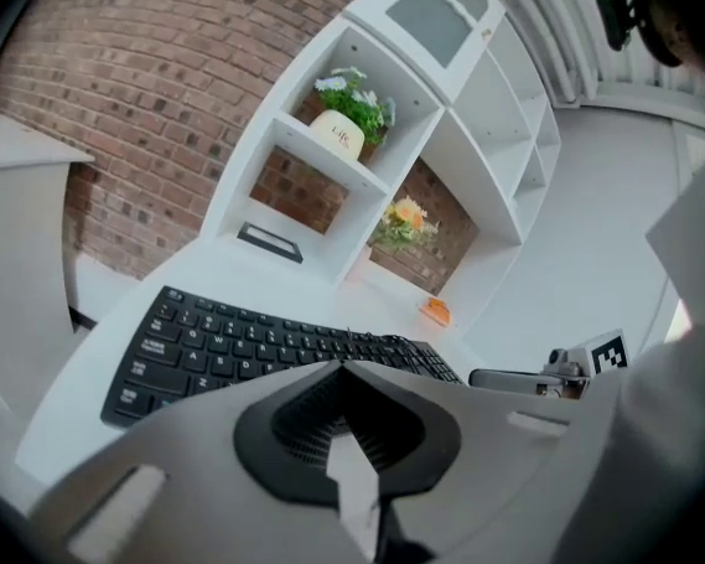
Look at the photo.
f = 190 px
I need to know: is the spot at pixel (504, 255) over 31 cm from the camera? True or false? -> True.
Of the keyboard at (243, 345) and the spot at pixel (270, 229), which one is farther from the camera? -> The spot at pixel (270, 229).
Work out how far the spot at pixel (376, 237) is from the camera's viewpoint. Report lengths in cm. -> 52.2 cm.
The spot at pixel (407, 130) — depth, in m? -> 0.372 m.
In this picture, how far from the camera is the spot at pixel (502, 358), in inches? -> 25.0 in.
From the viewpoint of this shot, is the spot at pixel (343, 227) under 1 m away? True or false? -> True.
